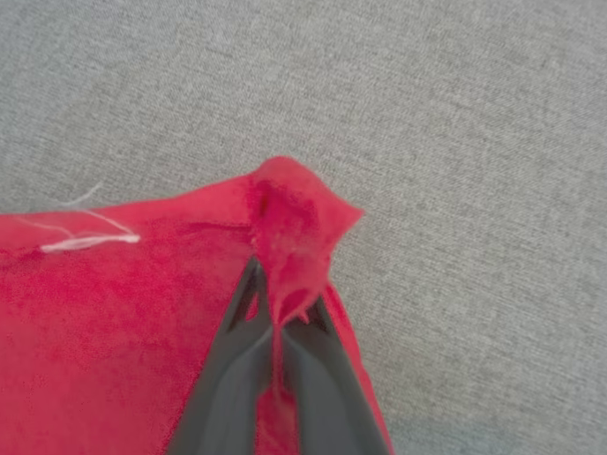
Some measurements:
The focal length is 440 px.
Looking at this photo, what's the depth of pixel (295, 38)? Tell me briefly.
Estimated at 16.5 centimeters.

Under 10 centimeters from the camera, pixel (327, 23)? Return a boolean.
False

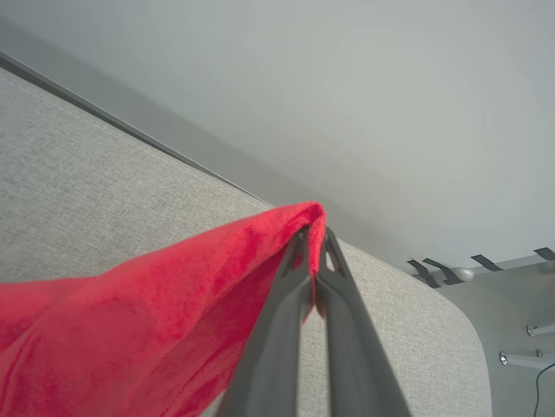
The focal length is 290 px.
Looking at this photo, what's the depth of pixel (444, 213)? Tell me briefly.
Estimated at 41.9 centimeters.

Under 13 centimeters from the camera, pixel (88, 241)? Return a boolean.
False

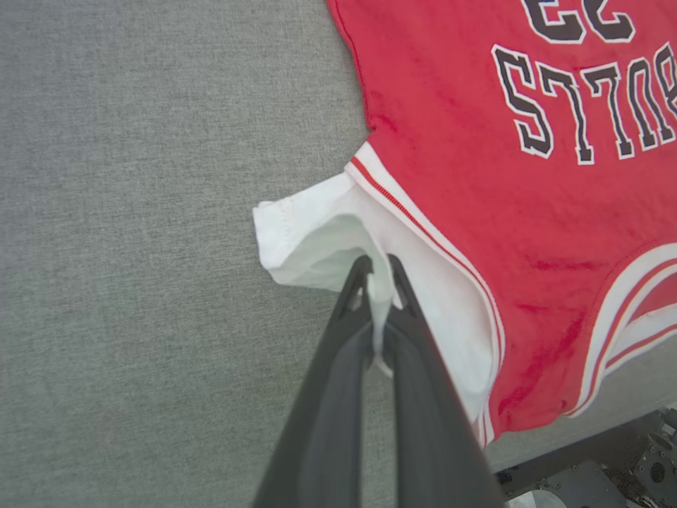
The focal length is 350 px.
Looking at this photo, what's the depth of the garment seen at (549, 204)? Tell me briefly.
Estimated at 18.3 centimeters.

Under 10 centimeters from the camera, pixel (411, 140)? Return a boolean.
False

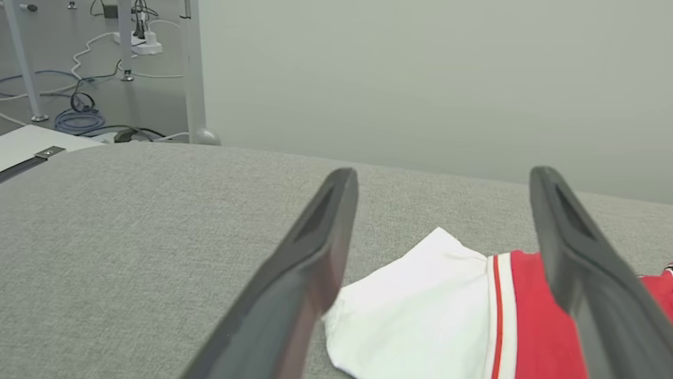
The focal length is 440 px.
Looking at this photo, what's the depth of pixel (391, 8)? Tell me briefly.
Estimated at 59.3 centimeters.

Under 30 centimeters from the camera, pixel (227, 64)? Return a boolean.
False

